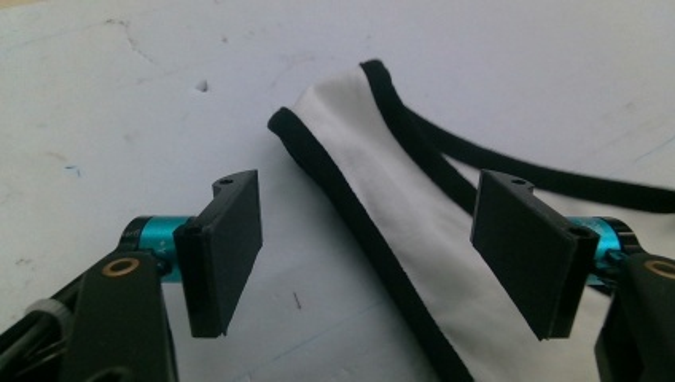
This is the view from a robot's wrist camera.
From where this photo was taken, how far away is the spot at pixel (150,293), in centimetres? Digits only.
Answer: 5.8
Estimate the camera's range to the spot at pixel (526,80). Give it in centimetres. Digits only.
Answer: 16.4
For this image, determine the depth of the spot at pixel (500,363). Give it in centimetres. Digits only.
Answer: 10.1
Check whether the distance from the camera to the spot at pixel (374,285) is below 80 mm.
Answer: nope
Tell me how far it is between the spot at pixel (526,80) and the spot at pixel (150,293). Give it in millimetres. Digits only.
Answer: 176
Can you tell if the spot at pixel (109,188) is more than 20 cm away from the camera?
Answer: nope
